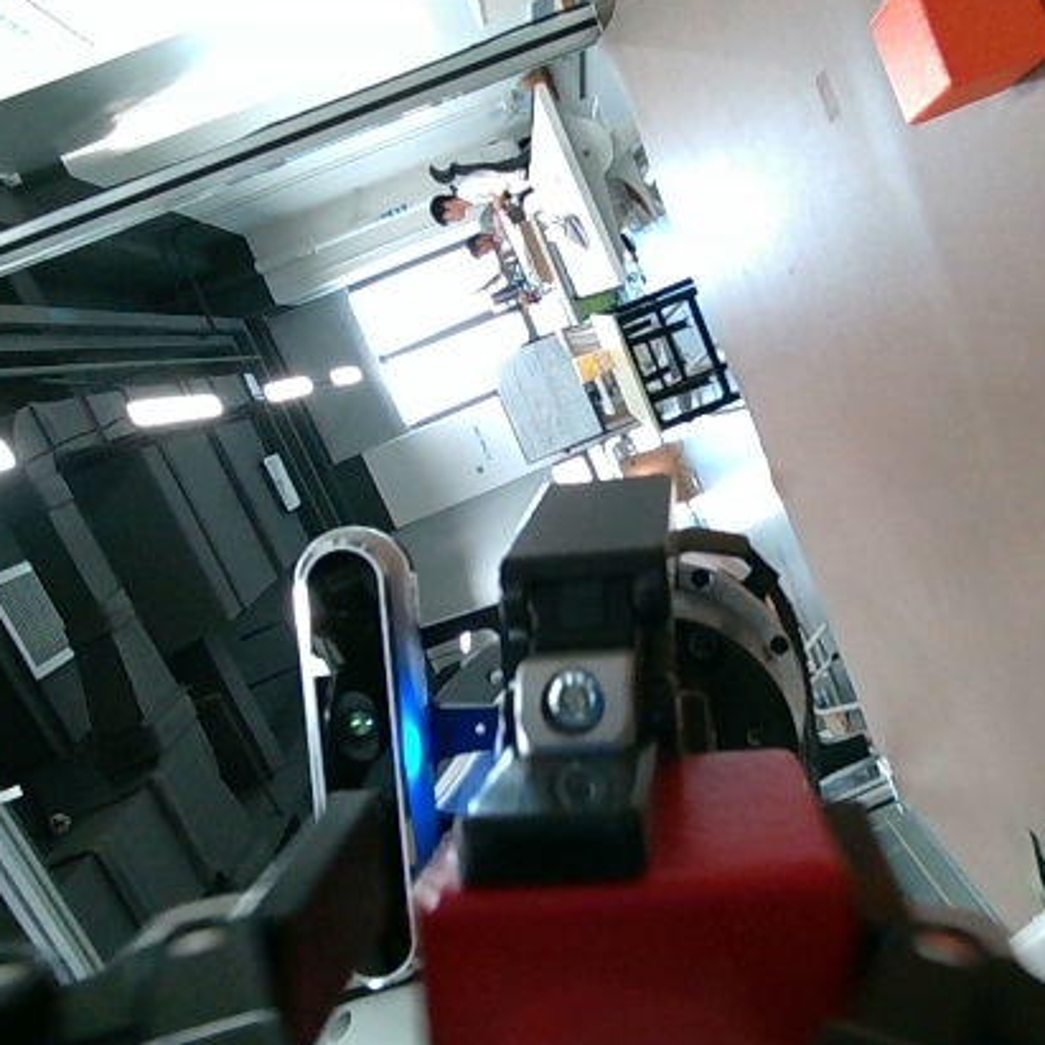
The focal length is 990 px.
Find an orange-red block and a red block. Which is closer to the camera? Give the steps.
Orange-red block: at (964, 21), depth ≈ 38.6 cm
Red block: at (700, 972), depth ≈ 11.4 cm
Comparison: 11.4 < 38.6
Closer: red block
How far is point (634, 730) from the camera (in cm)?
12.9
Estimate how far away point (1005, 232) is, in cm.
47.7
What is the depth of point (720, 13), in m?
0.737
